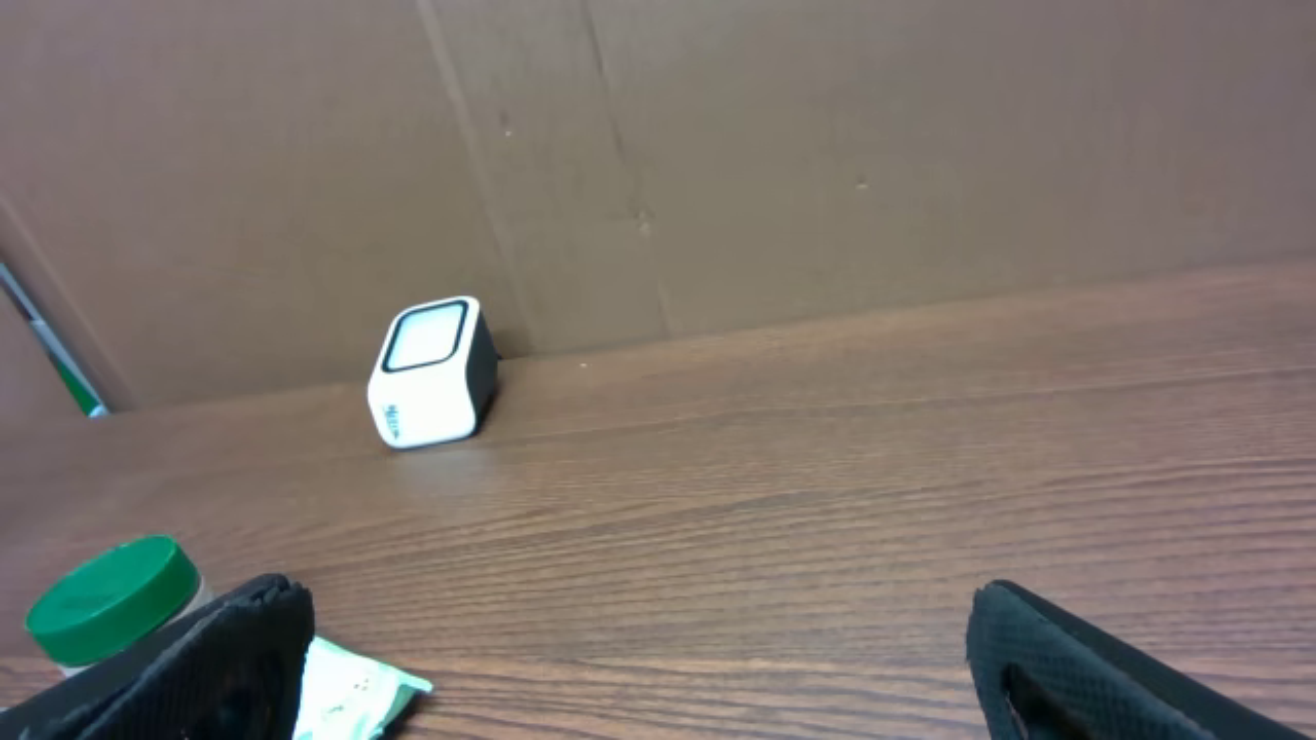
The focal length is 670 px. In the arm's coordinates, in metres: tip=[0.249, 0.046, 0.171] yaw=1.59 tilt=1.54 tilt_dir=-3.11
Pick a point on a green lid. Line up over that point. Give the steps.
Green lid: at (130, 586)
Going straight down, the gripper lands: below the picture
Offset right in the picture ≈ -0.288 m
Offset up in the picture ≈ 0.168 m
Picture right, in the arm's axes = (cos(yaw), sin(yaw)) = (cos(1.59), sin(1.59)) = (-0.019, 1.000)
Picture up, in the arm's axes = (-sin(yaw), cos(yaw)) = (-1.000, -0.019)
Move = offset right · picture right + offset up · picture up = -0.288 · (-0.019, 1.000) + 0.168 · (-1.000, -0.019) = (-0.163, -0.291) m
Goal = tip + move = (0.249, 0.046) + (-0.163, -0.291) = (0.086, -0.245) m
Length of the move = √((-0.163)² + (-0.291)²) = 0.334 m
Lined up already (within 0.02 m)? 0.334 ≥ 0.02, so no
